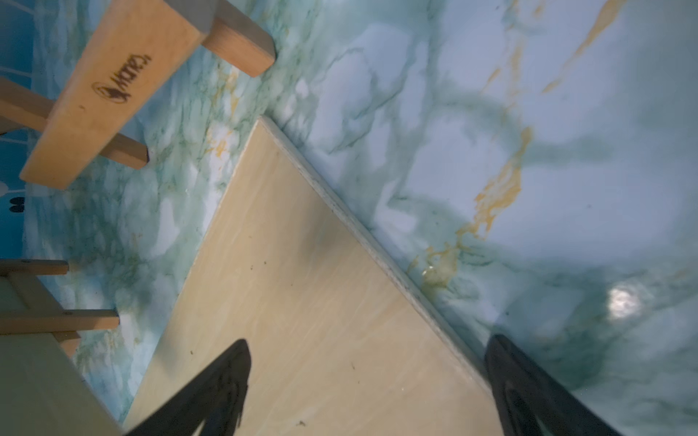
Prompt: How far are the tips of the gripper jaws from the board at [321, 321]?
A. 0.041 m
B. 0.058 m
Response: A

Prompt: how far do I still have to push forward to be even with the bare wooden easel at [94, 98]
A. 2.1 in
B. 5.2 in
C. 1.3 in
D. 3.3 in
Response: A

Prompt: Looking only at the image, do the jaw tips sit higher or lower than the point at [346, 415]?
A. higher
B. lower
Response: A

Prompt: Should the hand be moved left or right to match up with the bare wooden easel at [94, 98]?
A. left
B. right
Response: A

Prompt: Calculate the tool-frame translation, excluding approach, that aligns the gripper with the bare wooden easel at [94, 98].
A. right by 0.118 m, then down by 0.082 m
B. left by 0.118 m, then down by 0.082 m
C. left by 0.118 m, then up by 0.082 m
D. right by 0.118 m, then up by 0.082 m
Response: C

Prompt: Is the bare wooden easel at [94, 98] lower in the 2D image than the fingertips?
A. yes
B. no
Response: B

